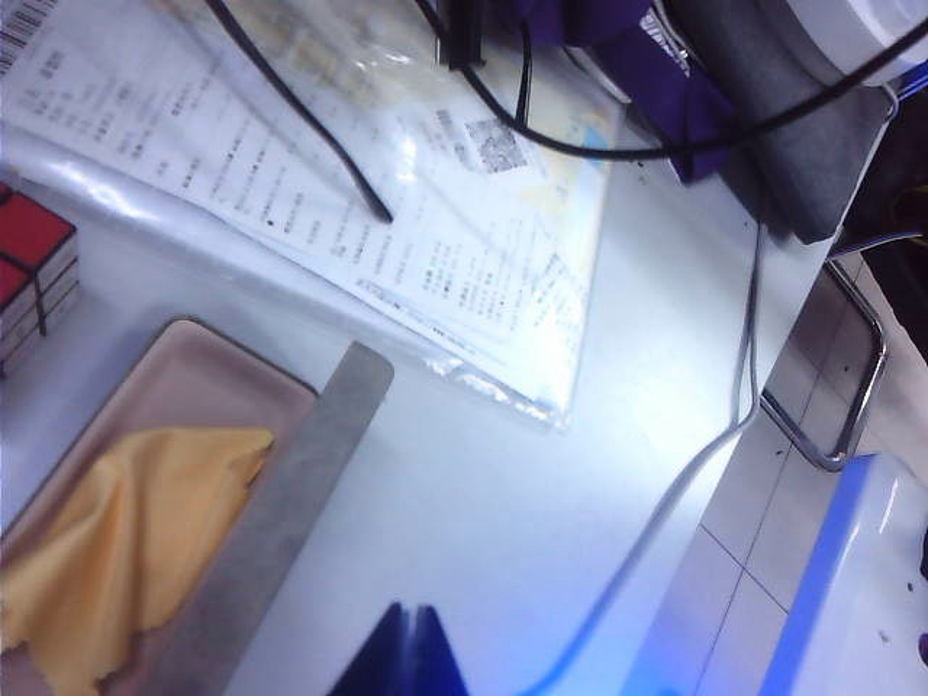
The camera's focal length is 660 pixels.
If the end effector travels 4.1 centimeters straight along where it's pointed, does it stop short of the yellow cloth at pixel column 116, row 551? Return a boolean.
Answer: True
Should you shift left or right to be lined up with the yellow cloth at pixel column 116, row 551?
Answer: Left.
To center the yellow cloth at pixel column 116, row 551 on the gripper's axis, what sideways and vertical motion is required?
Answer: 11.0 centimeters left; 8.4 centimeters down.
